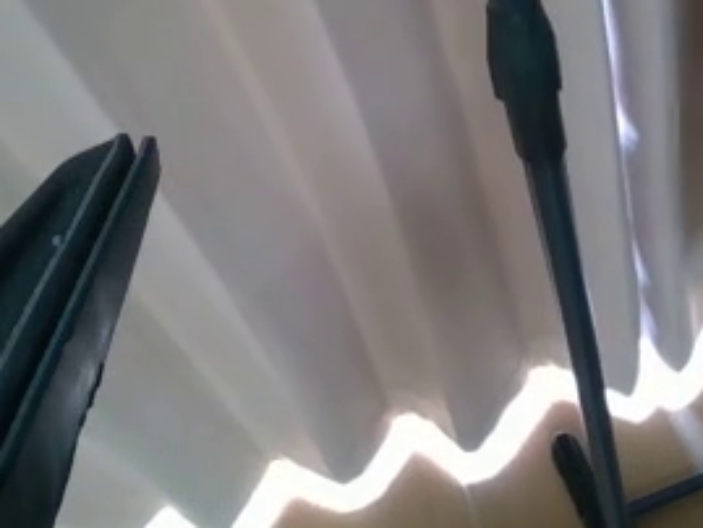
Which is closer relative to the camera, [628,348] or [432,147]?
[432,147]

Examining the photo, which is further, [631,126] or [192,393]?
[192,393]

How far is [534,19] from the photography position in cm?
35.1

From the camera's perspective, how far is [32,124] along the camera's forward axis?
663mm

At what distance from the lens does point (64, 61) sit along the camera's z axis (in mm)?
590

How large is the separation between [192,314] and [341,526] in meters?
0.464

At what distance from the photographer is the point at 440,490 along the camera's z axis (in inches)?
46.20

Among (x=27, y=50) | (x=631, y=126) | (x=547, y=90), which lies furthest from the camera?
(x=631, y=126)

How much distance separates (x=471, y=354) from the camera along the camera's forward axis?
1040 mm

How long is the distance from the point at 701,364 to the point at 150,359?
0.711 m

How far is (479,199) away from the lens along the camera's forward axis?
875 millimetres

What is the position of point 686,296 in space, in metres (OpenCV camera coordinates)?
(0.401, 0.039, 1.015)

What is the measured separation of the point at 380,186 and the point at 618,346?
1.473 ft

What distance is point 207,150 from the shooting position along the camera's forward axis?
0.717 metres

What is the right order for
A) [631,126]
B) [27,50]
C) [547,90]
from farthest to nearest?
1. [631,126]
2. [27,50]
3. [547,90]

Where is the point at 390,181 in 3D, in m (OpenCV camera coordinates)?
(0.033, -0.076, 0.773)

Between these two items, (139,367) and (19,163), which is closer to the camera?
(19,163)

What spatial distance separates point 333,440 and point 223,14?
626 mm

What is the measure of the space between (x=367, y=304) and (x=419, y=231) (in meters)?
0.153

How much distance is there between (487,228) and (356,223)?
16.2cm

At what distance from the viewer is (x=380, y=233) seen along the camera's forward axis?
0.838 metres

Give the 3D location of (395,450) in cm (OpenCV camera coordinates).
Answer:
(5.9, 25.7, 120.3)

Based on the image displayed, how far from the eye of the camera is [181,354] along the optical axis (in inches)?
37.90
